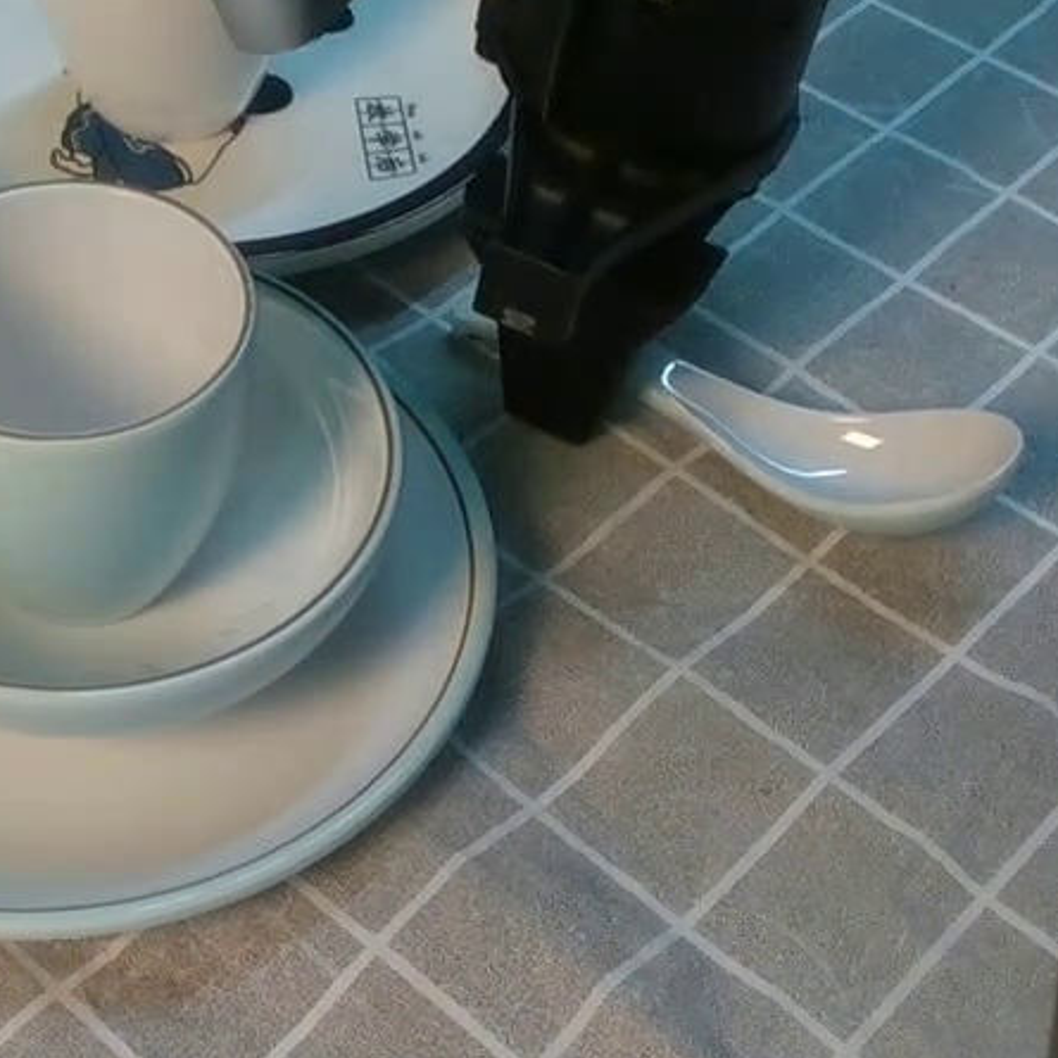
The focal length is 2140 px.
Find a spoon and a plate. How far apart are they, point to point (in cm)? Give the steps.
Spoon: at (892, 474), depth ≈ 49.3 cm
Plate: at (343, 165), depth ≈ 57.4 cm
Difference across the image ≈ 15.3 cm
Depth difference = 57.4 - 49.3 = 8.1 cm
Straight-line distance = sqrt(difference across the image^2 + depth difference^2) = sqrt(15.3^2 + 8.1^2) = 17.3 cm
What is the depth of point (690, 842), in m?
0.437
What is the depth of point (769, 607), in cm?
47.9
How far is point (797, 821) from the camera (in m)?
0.440
